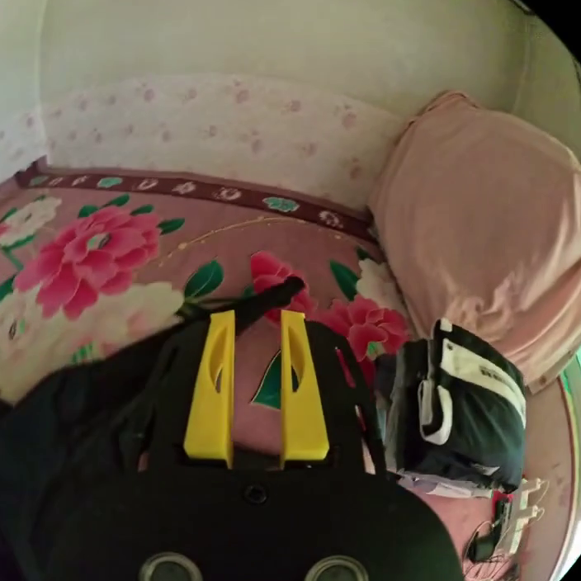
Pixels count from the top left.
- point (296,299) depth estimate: 30.3 inches
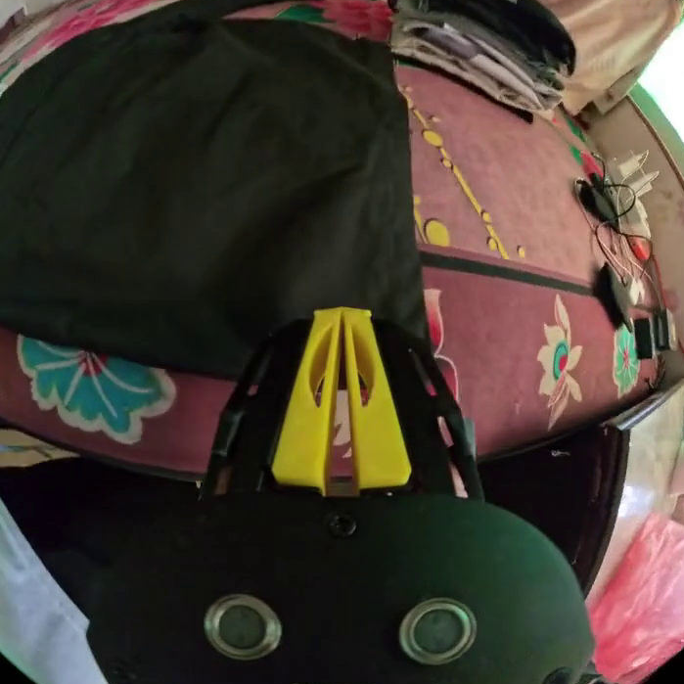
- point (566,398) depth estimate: 15.6 inches
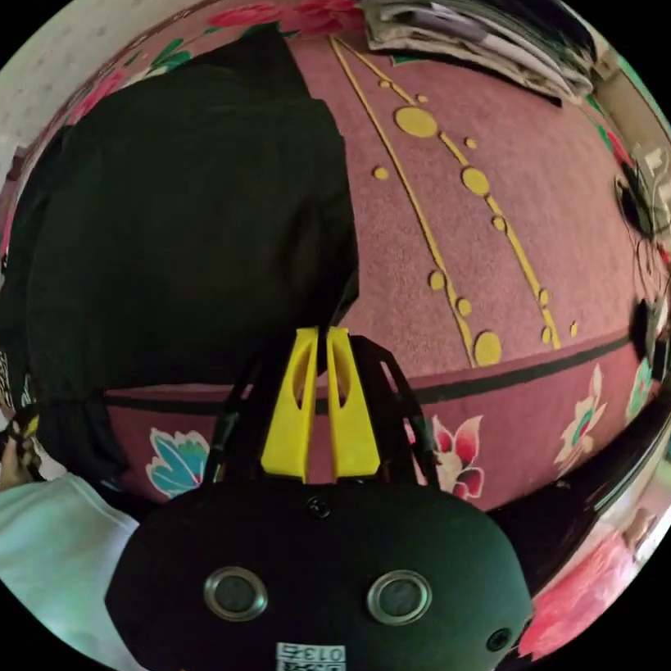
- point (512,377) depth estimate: 9.6 inches
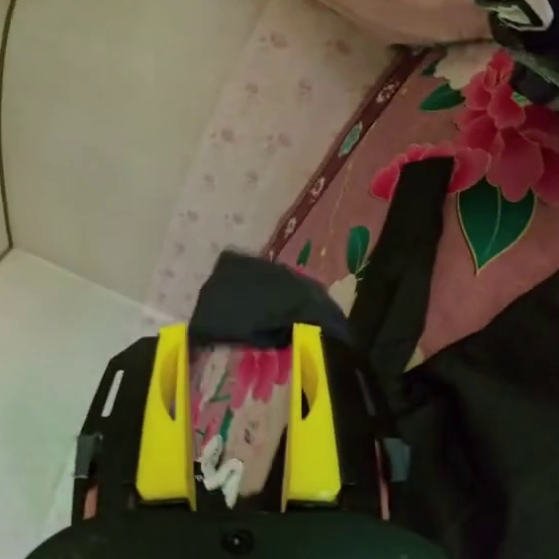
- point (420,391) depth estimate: 13.8 inches
